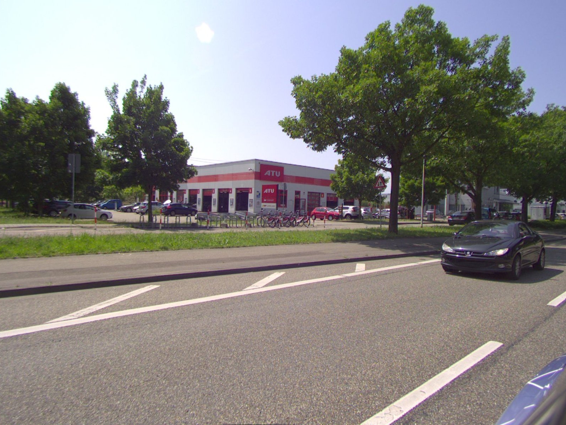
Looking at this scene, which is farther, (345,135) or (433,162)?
(433,162)

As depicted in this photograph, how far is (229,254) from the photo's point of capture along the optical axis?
34.1ft

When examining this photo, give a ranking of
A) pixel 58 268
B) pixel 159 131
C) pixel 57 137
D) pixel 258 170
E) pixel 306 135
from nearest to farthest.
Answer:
pixel 58 268 < pixel 306 135 < pixel 159 131 < pixel 57 137 < pixel 258 170

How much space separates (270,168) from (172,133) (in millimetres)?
25266

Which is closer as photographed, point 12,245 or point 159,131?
point 12,245

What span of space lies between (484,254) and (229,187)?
42082 mm

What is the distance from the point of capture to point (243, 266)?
8909mm

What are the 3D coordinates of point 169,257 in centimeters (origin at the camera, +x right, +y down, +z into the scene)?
(-309, 117, 938)

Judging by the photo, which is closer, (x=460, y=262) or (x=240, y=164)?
(x=460, y=262)

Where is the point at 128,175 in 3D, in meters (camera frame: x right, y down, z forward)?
(-8.82, -2.01, 19.47)

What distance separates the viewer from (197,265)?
28.4 feet

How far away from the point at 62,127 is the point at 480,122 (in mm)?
25050

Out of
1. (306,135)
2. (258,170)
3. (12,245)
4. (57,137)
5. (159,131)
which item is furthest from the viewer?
(258,170)

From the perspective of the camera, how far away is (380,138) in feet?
58.4

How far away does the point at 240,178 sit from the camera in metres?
46.8

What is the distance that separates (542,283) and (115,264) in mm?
9604

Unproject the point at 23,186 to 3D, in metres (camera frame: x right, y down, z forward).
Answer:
(-17.09, -1.66, 21.95)

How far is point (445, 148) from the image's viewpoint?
65.5 feet

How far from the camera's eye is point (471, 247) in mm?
8939

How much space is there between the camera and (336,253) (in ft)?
37.7

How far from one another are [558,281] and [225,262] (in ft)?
25.3

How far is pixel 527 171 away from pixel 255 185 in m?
27.6

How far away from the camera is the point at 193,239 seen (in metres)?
11.8
